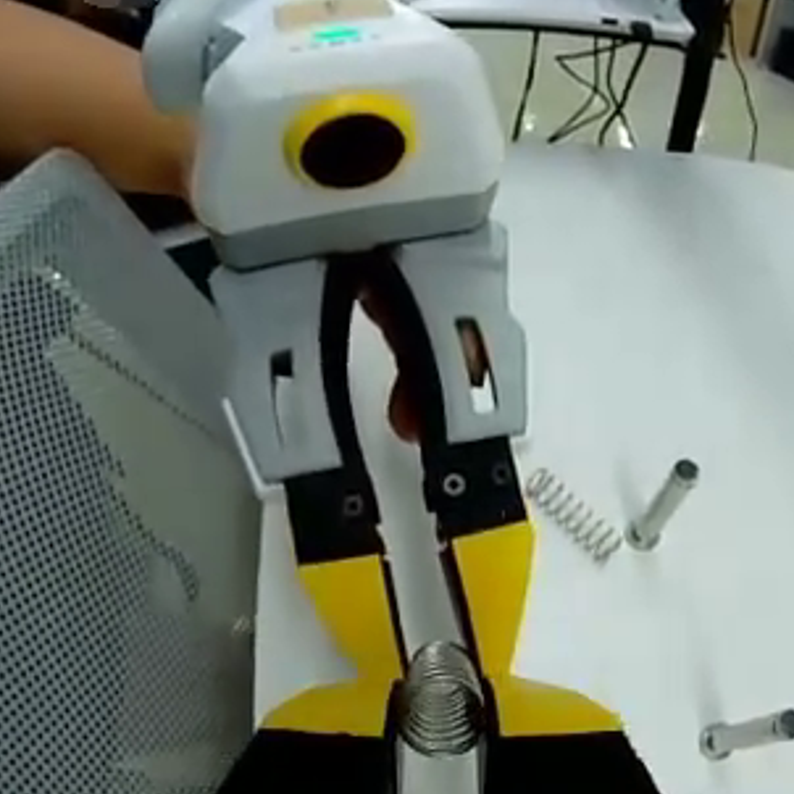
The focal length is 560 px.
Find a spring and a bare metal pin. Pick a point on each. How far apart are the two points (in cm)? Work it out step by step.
Spring: pixel (590, 532), depth ~ 24.5 cm
Bare metal pin: pixel (648, 527), depth ~ 22.9 cm
Difference in the image plane ~ 2.3 cm
Depth difference = 24.5 - 22.9 = 1.6 cm
Total distance = sqrt(difference in the image plane**2 + depth difference**2) = sqrt(2.3**2 + 1.6**2) = 2.8 cm
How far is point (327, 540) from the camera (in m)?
0.133
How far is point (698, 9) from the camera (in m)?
0.412
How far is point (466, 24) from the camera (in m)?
0.353
